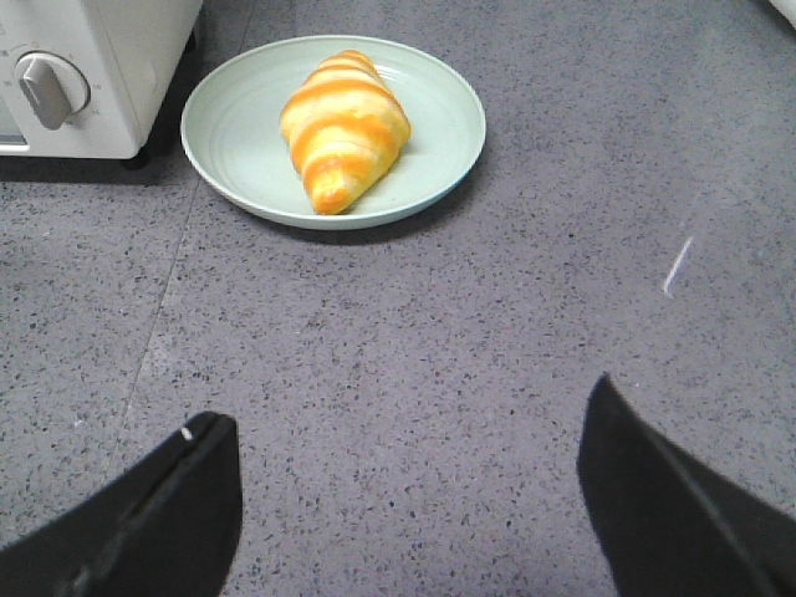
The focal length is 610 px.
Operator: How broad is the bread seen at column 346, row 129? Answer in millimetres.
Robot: 75 mm
